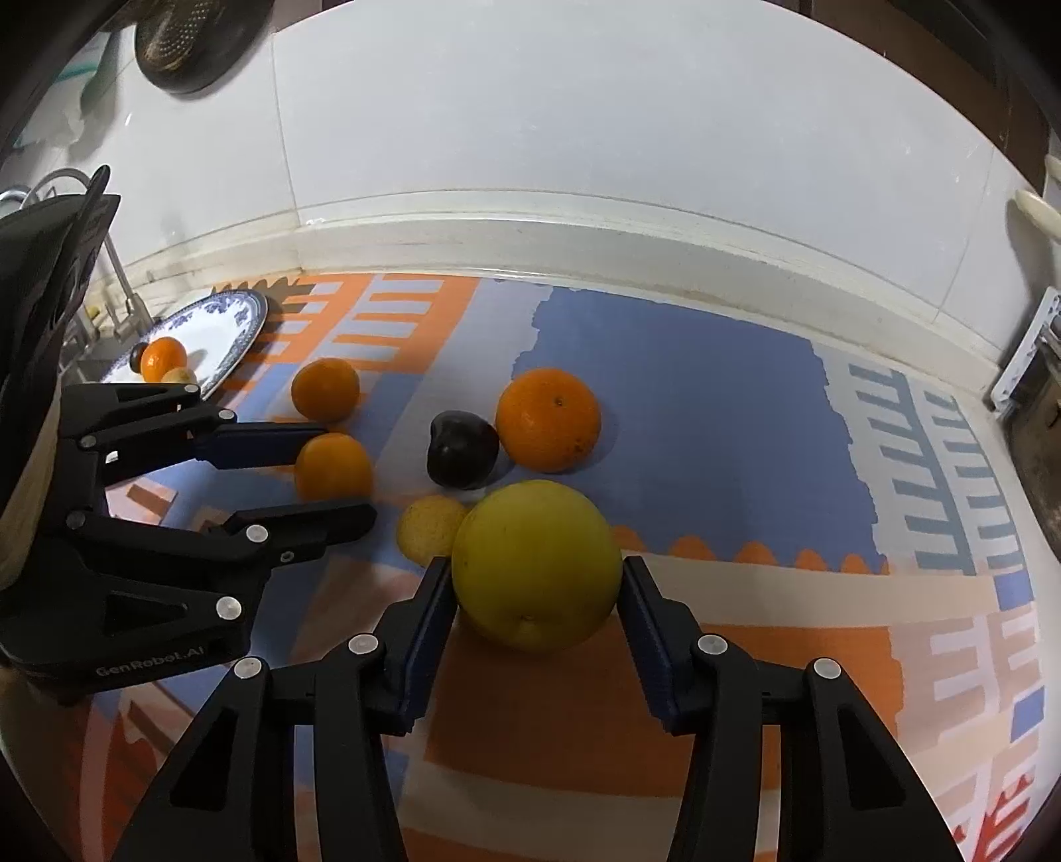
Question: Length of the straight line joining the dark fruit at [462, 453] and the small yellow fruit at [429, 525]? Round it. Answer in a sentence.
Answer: distance from the dark fruit at [462, 453] to the small yellow fruit at [429, 525] is roughly 3 centimeters

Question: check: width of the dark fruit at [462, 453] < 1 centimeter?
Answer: nope

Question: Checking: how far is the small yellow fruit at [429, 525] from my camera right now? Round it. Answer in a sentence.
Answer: The photo places the small yellow fruit at [429, 525] at a depth of 12 centimeters.

